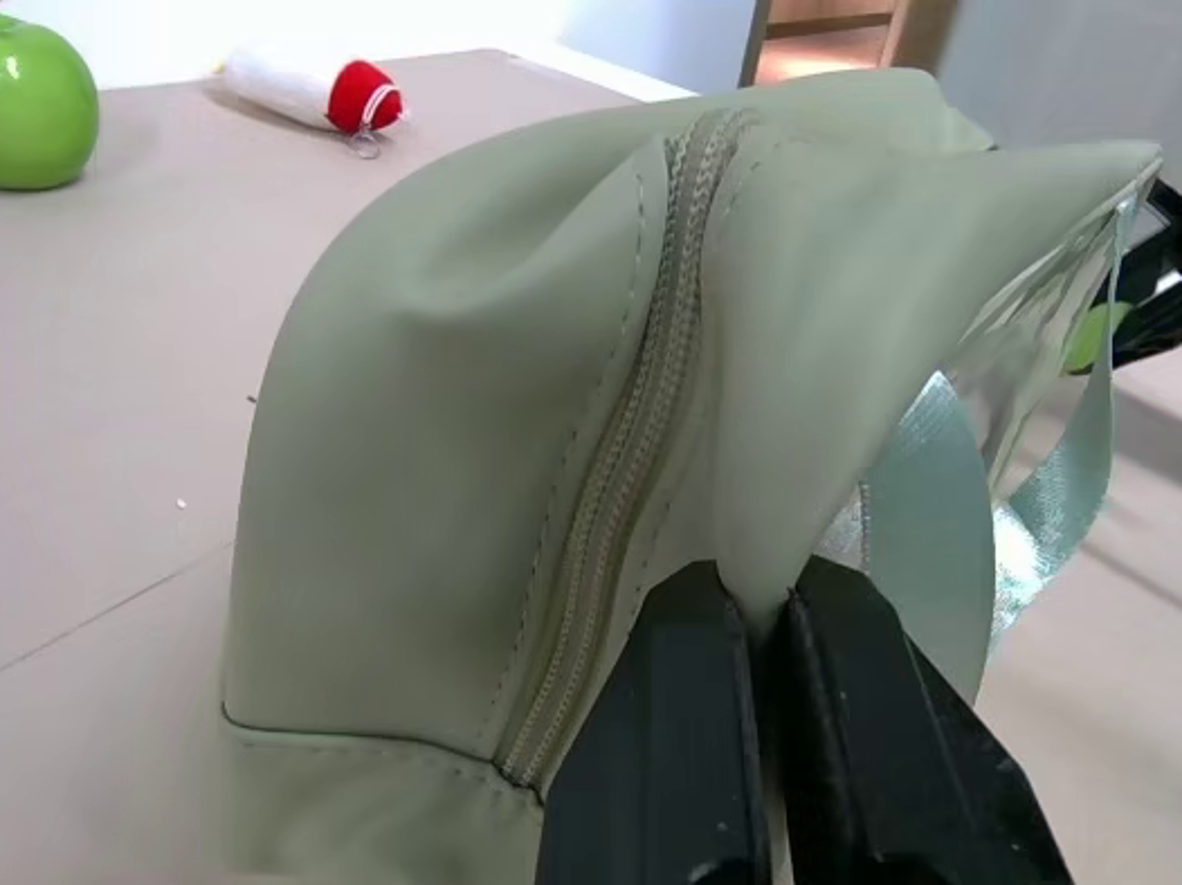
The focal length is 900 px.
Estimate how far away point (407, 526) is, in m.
0.116
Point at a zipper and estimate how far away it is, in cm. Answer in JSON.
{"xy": [641, 425], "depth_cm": 10.6}
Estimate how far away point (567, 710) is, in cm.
12.0
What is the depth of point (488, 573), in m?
0.118
